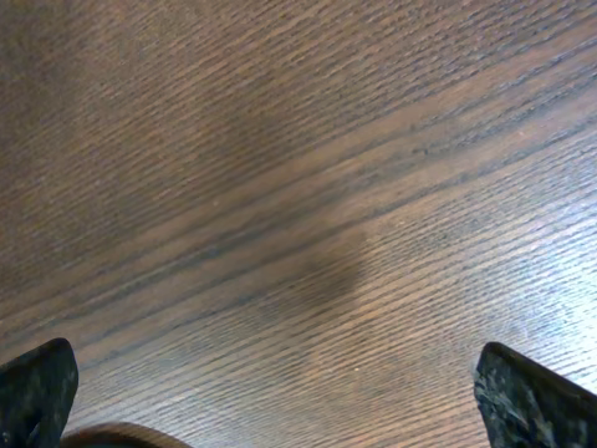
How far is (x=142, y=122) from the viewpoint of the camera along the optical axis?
0.14m

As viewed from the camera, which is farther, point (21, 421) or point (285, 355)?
point (285, 355)

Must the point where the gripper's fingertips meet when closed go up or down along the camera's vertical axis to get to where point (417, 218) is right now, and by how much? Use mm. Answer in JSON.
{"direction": "up", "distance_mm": 36}

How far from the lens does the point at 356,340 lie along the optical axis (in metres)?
0.14

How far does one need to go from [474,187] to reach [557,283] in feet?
0.13

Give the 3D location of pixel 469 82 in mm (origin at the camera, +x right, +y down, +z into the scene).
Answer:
(52, -43, 125)

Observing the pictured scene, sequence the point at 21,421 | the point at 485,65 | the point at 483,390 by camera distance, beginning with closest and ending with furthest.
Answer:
1. the point at 21,421
2. the point at 483,390
3. the point at 485,65

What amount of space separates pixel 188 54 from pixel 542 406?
0.13 meters

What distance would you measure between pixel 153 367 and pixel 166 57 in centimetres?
11.1

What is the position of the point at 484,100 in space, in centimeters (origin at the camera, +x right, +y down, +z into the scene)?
(5.6, -3.8, 12.6)

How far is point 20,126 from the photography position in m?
0.14

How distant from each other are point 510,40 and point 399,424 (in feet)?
0.42

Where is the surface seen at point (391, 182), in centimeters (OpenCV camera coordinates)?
(2.9, -1.3, 13.1)

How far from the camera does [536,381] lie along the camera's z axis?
0.253 feet

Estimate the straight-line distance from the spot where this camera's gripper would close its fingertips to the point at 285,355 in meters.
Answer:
0.05

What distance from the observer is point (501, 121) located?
0.13m

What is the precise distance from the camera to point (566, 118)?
12.4 cm

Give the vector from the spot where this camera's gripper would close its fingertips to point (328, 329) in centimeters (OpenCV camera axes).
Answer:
(1.6, 0.2, 4.5)

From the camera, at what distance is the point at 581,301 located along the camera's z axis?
0.432 ft

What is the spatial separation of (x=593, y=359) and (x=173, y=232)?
0.14 metres

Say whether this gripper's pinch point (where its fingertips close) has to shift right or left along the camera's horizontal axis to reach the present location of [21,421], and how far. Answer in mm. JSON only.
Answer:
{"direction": "left", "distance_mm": 48}

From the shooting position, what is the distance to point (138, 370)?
149 mm

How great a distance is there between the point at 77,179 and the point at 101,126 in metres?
0.02

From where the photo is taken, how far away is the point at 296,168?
133 mm

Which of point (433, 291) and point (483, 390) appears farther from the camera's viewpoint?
point (433, 291)

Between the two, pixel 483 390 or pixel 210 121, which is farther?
pixel 210 121

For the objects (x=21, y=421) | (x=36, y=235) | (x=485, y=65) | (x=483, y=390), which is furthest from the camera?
(x=36, y=235)
